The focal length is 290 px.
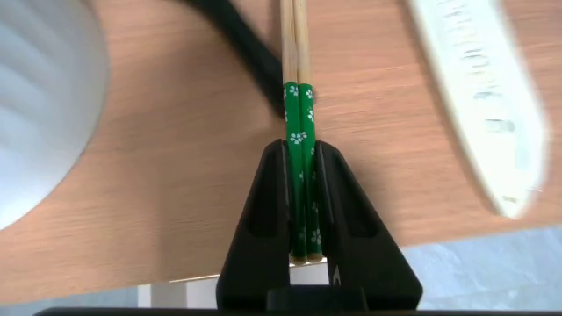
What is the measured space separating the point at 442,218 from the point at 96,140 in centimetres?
20.5

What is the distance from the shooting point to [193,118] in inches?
6.87

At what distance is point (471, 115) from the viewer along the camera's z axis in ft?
0.53

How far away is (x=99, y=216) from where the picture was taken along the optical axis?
0.537 ft

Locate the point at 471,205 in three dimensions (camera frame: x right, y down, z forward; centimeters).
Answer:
(10.9, 2.8, 16.3)

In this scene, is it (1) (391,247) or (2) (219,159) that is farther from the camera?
(2) (219,159)

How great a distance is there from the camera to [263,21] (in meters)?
0.18

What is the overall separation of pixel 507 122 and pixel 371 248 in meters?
0.14

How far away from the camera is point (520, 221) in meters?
0.16

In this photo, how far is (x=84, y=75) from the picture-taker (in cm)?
16.1

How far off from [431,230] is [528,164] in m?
0.07

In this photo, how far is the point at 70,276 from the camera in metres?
0.16

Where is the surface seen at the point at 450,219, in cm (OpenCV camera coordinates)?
(9.8, 3.5, 16.3)

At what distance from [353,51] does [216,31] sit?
0.08 metres

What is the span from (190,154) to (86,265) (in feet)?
0.28

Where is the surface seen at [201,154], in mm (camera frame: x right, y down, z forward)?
(-47, -2, 172)

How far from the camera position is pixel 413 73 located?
17.1cm

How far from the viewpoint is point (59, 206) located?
0.532 ft

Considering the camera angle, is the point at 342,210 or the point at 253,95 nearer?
the point at 342,210

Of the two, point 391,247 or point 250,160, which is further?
point 250,160
